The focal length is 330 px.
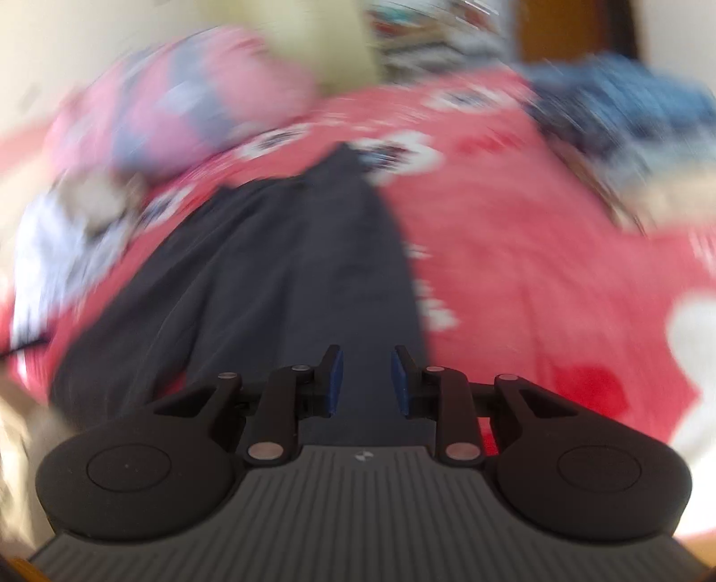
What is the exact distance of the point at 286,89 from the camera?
965mm

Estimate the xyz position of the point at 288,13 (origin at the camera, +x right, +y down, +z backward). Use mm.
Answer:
(-496, -1761, -1685)

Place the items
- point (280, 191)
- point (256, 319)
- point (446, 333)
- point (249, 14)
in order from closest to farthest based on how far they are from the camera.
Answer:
point (446, 333) < point (256, 319) < point (280, 191) < point (249, 14)

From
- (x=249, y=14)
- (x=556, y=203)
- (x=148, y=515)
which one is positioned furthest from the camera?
(x=249, y=14)

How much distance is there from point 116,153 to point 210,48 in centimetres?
46.0

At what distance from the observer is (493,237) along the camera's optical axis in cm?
28.0

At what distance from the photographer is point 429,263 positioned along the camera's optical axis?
270mm

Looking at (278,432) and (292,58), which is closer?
(278,432)

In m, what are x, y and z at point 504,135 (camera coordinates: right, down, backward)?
(0.233, -0.230, -0.479)

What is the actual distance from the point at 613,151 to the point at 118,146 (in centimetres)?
120.2

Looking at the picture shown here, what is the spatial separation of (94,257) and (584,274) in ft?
2.588

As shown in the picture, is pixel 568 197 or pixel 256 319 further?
pixel 568 197

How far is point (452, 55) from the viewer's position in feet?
5.777

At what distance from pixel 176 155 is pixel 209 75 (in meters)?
0.278

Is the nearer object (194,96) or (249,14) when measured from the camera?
(194,96)

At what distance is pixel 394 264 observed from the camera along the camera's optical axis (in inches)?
10.44

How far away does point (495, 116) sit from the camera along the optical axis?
566mm

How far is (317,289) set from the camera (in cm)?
25.7

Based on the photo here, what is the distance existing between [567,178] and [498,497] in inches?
15.58

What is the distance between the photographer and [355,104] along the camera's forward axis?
3.118ft

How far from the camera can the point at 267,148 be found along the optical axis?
2.627 feet

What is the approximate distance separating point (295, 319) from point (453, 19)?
2.253 m

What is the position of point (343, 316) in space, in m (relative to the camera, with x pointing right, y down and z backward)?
(-0.012, 0.027, -0.217)
